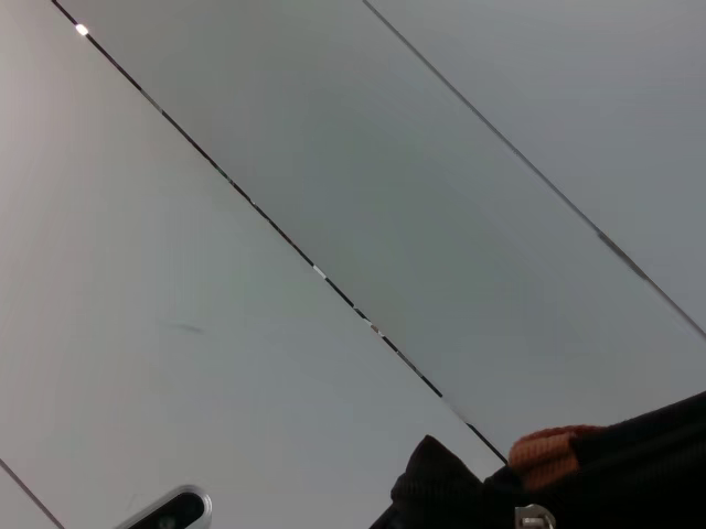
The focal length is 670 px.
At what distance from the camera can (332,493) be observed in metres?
0.776

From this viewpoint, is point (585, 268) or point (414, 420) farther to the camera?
point (414, 420)

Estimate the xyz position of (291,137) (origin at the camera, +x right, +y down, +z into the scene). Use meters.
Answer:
(-0.071, -0.134, 0.692)

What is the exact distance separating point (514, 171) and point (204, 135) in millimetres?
429

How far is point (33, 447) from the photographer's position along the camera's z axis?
70.9cm

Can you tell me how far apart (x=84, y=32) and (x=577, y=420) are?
0.739m

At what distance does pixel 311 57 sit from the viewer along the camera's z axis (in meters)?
0.594

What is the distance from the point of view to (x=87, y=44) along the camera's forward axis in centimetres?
85.3

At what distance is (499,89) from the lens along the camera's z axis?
48.2 cm

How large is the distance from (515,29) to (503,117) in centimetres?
7.0

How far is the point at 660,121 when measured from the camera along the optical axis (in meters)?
0.419

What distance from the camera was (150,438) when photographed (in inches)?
29.19

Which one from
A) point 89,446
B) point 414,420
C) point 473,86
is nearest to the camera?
point 473,86

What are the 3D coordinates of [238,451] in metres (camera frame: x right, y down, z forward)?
(-0.138, 0.210, 0.762)

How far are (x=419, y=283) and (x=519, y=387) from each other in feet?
0.498

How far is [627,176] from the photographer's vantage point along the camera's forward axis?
18.12 inches

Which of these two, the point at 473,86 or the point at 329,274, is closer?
the point at 473,86

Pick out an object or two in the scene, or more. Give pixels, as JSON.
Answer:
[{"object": "bag", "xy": [651, 464]}]
